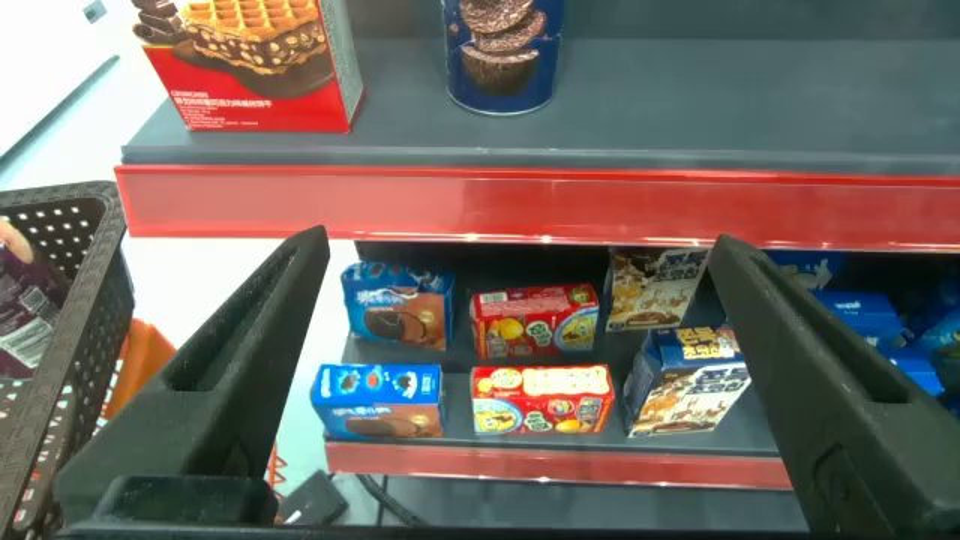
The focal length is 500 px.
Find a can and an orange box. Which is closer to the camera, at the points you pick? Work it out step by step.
Can: at (501, 30), depth ≈ 26.3 cm
Orange box: at (531, 399), depth ≈ 54.6 cm
Compare the depths: 26.3 < 54.6
Closer: can
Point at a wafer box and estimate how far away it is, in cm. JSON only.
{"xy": [251, 57], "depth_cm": 25.5}
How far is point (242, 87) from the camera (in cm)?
26.6
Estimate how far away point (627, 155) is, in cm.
26.5
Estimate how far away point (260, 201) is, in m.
0.278
